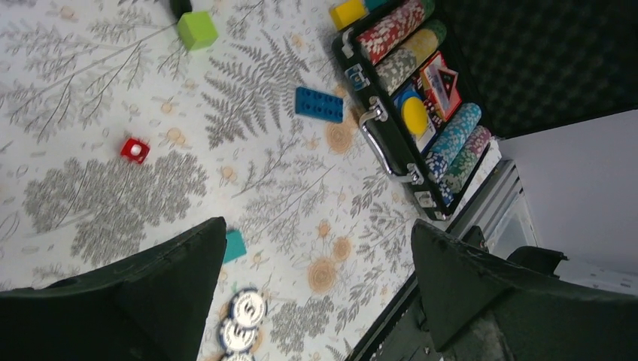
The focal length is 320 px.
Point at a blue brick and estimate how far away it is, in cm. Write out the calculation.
Location: (317, 104)
Opposite edges: (316, 117), (322, 92)
Size in pixels = √((322 − 316)² + (117 − 92)²) = 26 px
Actual size ≈ 3.0 cm
Distance = focal length × actual size / size in pixels = 320 × 3.0 / 26 = 36.9 cm
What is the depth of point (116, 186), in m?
0.264
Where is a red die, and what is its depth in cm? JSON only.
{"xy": [136, 150], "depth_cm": 26.0}
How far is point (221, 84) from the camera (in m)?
0.323
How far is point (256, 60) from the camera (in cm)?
34.7
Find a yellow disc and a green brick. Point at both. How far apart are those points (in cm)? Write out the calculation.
Yellow disc: at (413, 109), depth ≈ 43.3 cm
Green brick: at (195, 26), depth ≈ 28.5 cm
Difference in the image plane ≈ 23.9 cm
Depth difference = 43.3 − 28.5 = 14.8 cm
Distance = √(difference in the image plane² + depth difference²) = √(23.9² + 14.8²) = 28.1 cm
